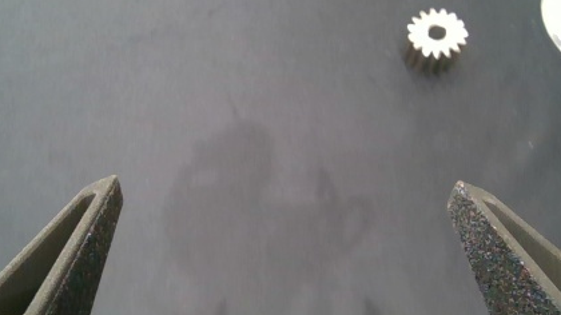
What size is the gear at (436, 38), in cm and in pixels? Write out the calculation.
Physical size: about 4.5 cm
Opposite edges: (433, 73), (439, 12)
Apparent size = sqrt((439 - 433)^2 + (73 - 12)^2) = 61 px
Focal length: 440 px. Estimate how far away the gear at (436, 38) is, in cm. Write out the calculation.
Depth = focal length * physical size / apparent size = 440 * 4.5 / 61 = 32.5 cm
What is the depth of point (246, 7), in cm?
37.4
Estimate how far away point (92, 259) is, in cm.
10.0
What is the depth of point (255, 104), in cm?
34.9
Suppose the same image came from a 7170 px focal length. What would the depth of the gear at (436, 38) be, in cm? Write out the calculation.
Depth = focal length * physical size / apparent size = 7170 * 4.5 / 61 = 528.9 cm
